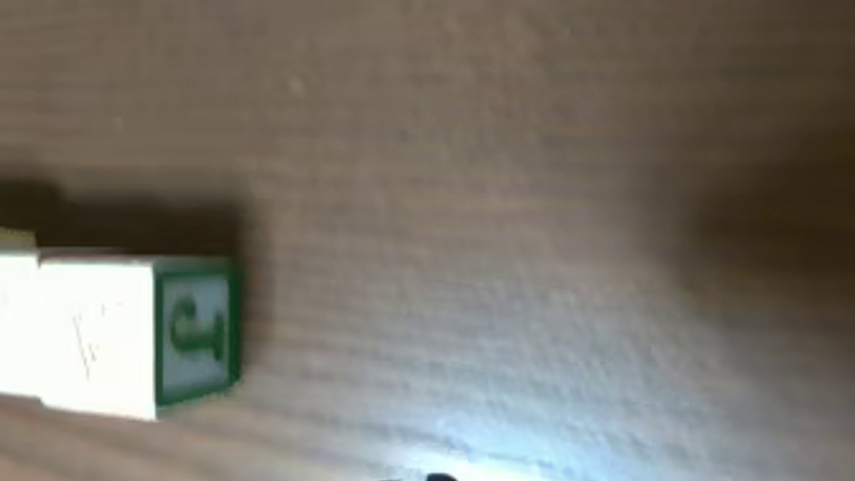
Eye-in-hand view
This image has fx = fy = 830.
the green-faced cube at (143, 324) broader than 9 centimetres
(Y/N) N
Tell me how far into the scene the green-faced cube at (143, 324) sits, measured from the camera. 0.160 metres
